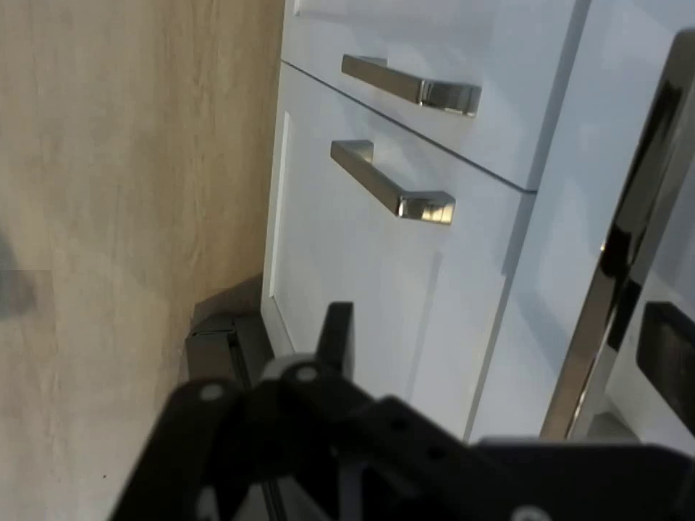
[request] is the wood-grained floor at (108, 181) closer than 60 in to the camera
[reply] yes
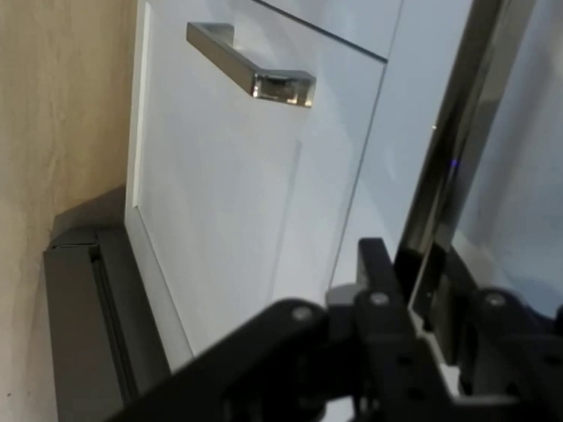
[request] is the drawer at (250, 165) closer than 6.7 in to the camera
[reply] no
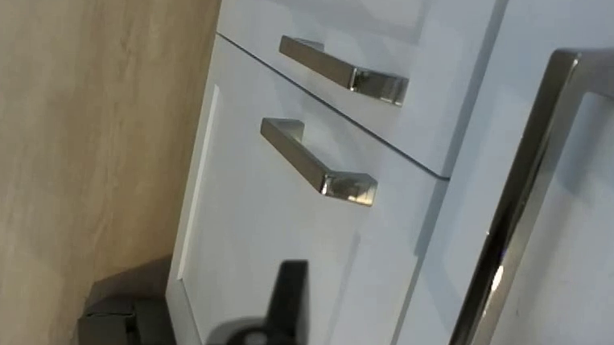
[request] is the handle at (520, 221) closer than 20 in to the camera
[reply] yes
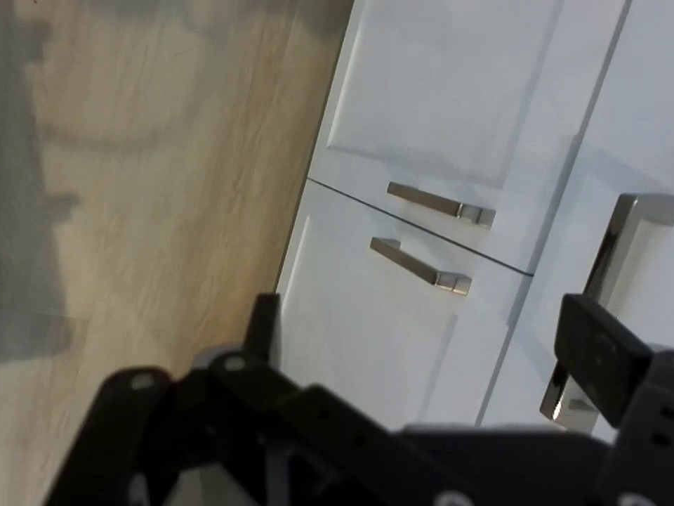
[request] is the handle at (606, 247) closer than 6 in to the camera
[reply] no
